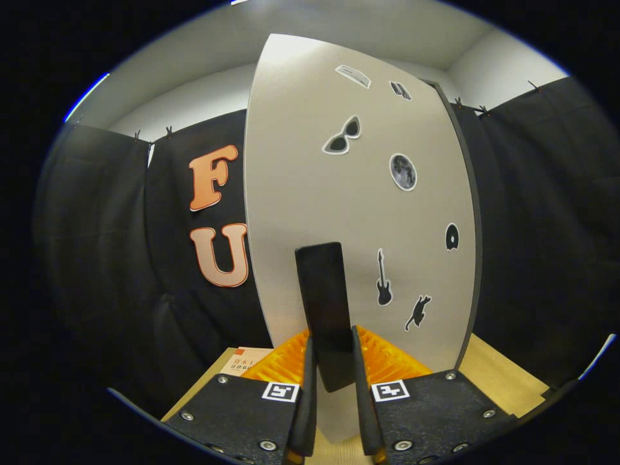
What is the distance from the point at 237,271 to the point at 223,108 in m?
0.988

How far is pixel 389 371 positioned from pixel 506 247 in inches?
40.45

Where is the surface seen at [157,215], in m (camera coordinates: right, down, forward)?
(-0.765, -0.106, 0.854)

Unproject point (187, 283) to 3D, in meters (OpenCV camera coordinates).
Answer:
(-0.570, 0.258, 0.831)

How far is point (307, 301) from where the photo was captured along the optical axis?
0.438 feet

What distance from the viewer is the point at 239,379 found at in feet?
0.223

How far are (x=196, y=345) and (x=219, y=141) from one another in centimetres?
113.7

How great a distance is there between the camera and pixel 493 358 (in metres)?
0.170

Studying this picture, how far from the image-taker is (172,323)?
79.8 centimetres

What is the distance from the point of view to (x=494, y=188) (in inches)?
27.16

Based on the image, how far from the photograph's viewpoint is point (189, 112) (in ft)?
3.125

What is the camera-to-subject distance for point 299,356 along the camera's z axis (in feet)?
0.333

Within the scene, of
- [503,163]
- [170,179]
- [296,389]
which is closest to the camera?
[296,389]

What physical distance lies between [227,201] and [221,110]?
0.649 metres

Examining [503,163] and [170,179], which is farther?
[170,179]

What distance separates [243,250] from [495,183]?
1.161 meters

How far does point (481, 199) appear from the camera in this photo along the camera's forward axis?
2.395 ft

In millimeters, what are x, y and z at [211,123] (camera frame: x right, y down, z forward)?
(-526, -639, 867)

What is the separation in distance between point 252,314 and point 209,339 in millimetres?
331

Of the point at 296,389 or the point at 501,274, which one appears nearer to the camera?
the point at 296,389

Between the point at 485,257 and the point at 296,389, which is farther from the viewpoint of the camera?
the point at 485,257

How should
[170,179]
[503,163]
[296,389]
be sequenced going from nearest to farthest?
[296,389]
[503,163]
[170,179]

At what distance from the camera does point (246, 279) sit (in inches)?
30.71
